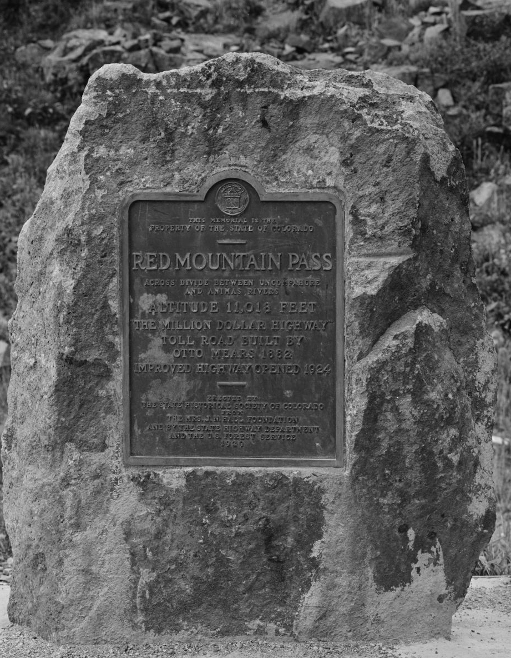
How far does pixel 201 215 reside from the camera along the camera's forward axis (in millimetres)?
3933

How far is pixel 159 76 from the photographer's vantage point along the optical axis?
3.91 metres

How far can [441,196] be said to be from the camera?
3.98 metres

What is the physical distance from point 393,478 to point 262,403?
65 cm

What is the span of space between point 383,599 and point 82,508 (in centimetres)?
137

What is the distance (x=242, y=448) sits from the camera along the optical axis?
398cm

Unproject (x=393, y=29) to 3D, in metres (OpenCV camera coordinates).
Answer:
(2.13, -4.61, 14.07)

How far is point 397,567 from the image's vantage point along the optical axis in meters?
3.93

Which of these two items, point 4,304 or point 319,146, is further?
point 4,304

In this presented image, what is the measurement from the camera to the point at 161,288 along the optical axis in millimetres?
3954

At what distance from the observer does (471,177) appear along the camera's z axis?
11.1 metres

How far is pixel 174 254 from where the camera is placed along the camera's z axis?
3.95 m

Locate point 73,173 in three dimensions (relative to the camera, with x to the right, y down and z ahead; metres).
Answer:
(-0.78, -0.67, 3.91)

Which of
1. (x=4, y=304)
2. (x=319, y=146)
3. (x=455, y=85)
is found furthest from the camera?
(x=455, y=85)

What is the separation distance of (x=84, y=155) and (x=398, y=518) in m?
2.05

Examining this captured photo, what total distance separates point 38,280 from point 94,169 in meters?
0.57

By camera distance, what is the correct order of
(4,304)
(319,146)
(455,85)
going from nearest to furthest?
(319,146), (4,304), (455,85)

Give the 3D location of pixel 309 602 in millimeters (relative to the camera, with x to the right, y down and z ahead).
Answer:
(236, 1184, 3920)

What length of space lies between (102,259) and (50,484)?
1006 millimetres

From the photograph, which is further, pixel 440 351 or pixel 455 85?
pixel 455 85

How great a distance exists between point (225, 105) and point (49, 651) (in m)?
2.47

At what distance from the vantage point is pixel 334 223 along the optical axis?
12.8 feet
